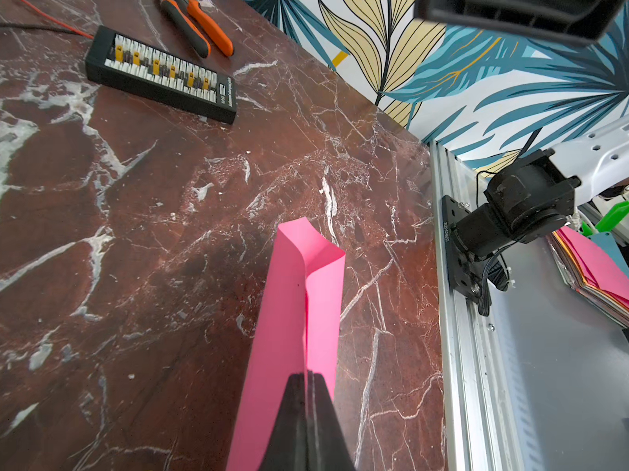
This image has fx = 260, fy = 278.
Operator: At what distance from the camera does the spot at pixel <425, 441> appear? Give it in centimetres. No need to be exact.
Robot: 24
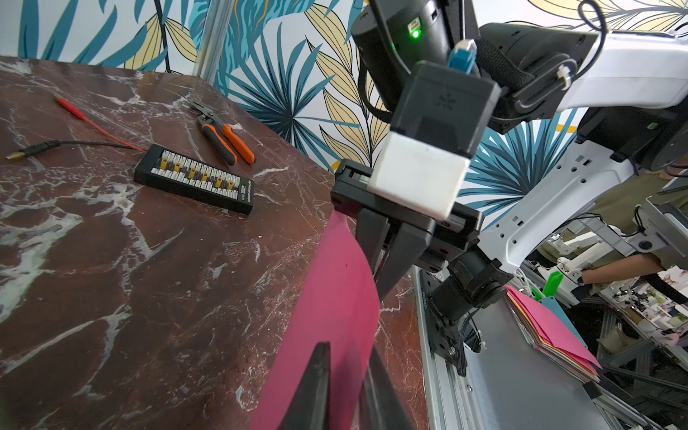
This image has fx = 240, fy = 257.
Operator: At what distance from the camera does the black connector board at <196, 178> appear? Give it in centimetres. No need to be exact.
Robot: 34
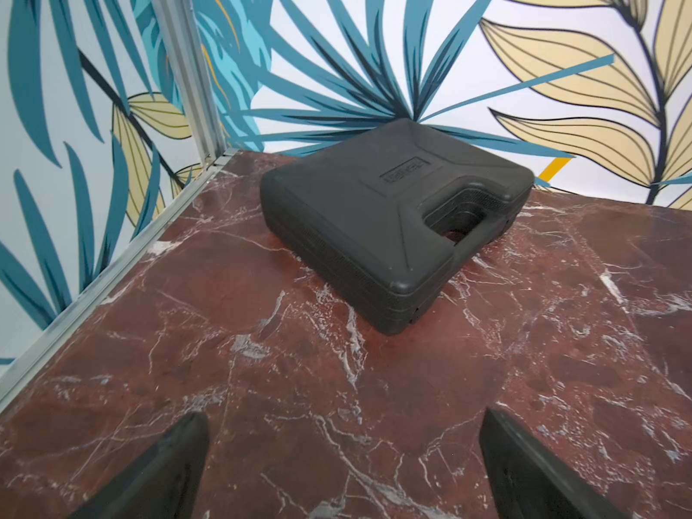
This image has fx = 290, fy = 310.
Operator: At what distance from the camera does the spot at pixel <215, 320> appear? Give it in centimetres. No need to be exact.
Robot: 25
